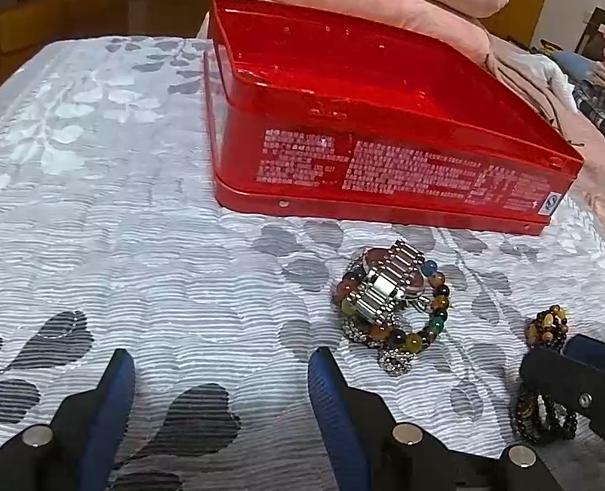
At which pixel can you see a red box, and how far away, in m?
(380, 131), 0.182 m

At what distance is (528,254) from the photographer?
0.806 feet

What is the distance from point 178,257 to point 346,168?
8.9cm

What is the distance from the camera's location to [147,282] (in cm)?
15.5

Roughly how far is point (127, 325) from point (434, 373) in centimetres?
12.5

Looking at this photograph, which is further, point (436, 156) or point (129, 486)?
point (436, 156)

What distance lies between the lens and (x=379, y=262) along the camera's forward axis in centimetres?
16.9

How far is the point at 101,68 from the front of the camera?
29.9 centimetres

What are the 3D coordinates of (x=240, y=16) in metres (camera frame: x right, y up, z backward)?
(-0.047, 0.206, -0.323)

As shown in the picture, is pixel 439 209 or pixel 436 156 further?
pixel 439 209

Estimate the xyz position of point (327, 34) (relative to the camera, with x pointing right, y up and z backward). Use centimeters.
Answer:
(3.1, 20.0, -35.4)

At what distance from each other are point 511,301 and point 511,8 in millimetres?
3580

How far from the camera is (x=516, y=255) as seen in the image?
0.786ft

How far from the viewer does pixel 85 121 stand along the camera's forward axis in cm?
23.0

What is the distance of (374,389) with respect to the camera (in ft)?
0.485

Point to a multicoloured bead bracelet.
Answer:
[427, 323]

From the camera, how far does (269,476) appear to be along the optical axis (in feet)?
0.372

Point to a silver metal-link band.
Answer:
(387, 280)

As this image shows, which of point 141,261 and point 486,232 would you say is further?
point 486,232

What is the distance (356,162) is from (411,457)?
0.144 m
